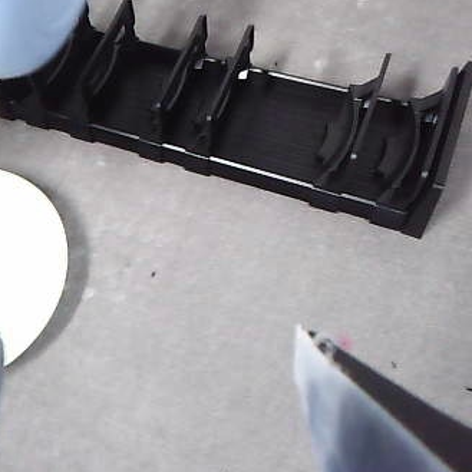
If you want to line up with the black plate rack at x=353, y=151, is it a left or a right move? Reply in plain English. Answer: Relative to the end effector, the black plate rack at x=353, y=151 falls on the right.
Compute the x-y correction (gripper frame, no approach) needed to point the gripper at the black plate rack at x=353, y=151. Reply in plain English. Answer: To line the gripper up with the black plate rack at x=353, y=151 in its own frame, it should move 15.1 centimeters to the right and 6.1 centimeters down.
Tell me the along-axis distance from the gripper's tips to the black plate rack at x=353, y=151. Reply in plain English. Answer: The remaining forward travel before the fingers are even with the black plate rack at x=353, y=151 is 39.2 centimeters.
